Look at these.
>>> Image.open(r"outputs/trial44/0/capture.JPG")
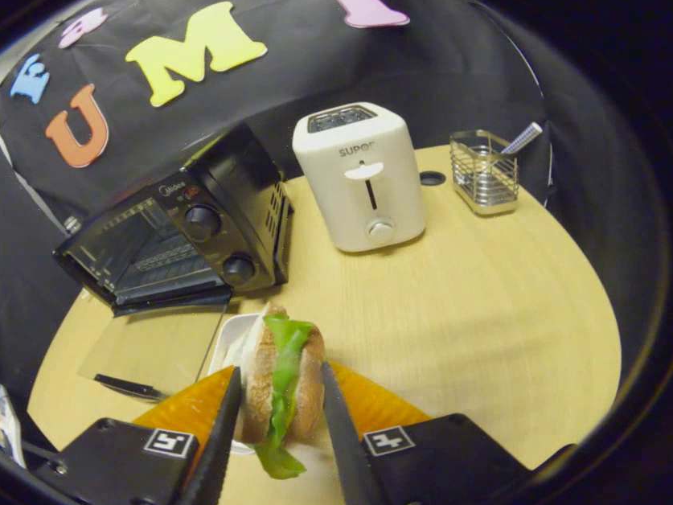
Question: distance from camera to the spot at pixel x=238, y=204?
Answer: Around 9.3 inches

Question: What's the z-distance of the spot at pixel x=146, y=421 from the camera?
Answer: Around 2.3 inches

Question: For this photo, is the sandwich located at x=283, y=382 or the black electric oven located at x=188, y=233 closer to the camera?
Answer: The sandwich

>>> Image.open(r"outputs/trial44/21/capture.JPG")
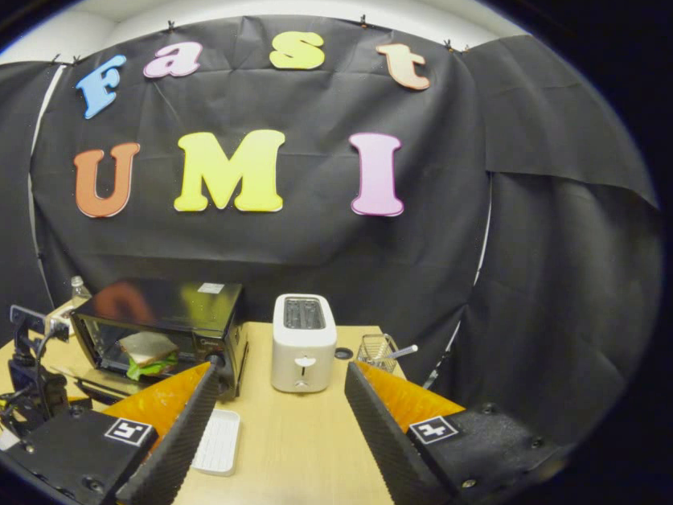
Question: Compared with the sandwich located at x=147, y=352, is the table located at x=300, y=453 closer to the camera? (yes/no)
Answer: Yes

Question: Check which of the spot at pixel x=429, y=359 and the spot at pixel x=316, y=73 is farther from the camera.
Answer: The spot at pixel x=429, y=359

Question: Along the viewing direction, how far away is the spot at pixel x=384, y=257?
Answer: Around 32.8 inches

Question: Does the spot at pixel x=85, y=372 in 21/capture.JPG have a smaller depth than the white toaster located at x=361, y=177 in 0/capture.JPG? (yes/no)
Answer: No

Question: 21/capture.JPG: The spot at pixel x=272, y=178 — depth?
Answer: Around 29.5 inches

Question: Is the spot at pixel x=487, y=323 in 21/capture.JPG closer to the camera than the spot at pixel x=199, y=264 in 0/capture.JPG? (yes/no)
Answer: No

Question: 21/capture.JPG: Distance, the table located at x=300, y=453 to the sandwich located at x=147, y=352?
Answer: Around 15.2 inches

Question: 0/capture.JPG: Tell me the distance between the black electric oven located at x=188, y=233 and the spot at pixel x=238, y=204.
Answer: Around 2.3 inches

